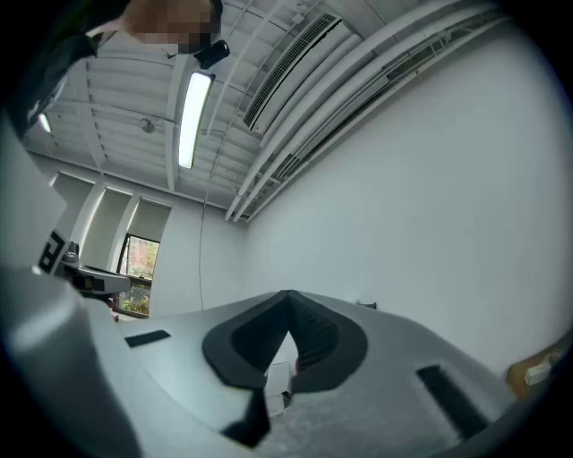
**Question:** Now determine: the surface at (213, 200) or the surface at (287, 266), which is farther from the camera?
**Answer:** The surface at (213, 200)

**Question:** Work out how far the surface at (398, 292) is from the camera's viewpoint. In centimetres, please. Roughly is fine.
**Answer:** 54 centimeters

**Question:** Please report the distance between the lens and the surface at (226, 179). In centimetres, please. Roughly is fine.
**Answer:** 215 centimeters

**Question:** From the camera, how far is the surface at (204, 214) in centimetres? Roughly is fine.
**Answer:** 246 centimeters

